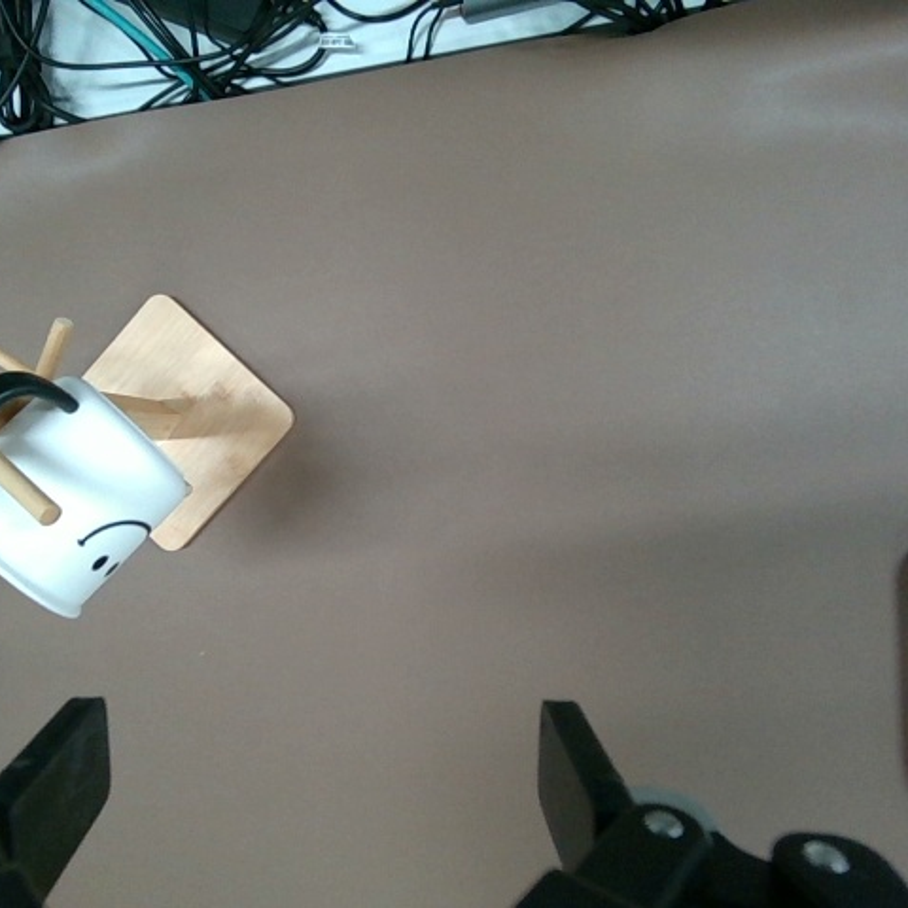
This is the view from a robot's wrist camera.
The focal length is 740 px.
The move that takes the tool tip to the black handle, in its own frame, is 15 centimetres left, 8 centimetres up and 15 centimetres forward.
